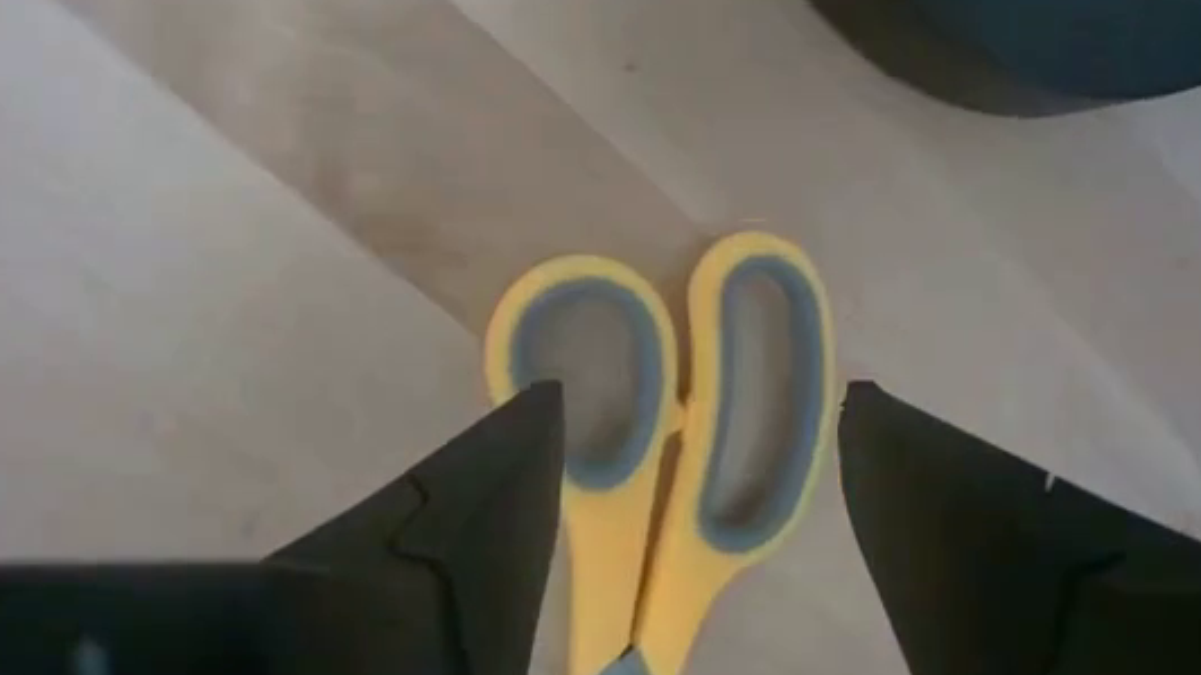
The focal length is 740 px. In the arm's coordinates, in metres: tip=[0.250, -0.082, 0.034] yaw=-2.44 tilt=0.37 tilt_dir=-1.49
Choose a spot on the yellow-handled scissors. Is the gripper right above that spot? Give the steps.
Yellow-handled scissors: pixel (610, 538)
Where the gripper would land: (629, 386)
Offset right in the picture ≈ -0.005 m
Offset up in the picture ≈ -0.030 m
Picture right, in the arm's axes = (cos(yaw), sin(yaw)) = (cos(-2.44), sin(-2.44)) = (-0.764, -0.645)
Picture up, in the arm's axes = (-sin(yaw), cos(yaw)) = (0.645, -0.764)
Move = offset right * picture right + offset up * picture up = -0.005 * (-0.764, -0.645) + (-0.030) * (0.645, -0.764) = (-0.016, 0.026) m
Goal = tip + move = (0.250, -0.082) + (-0.016, 0.026) = (0.234, -0.056) m
Distance to move = sqrt((-0.016)^2 + 0.026^2) = 0.031 m
Lined up (within 0.02 m)? 0.031 >= 0.02, so no
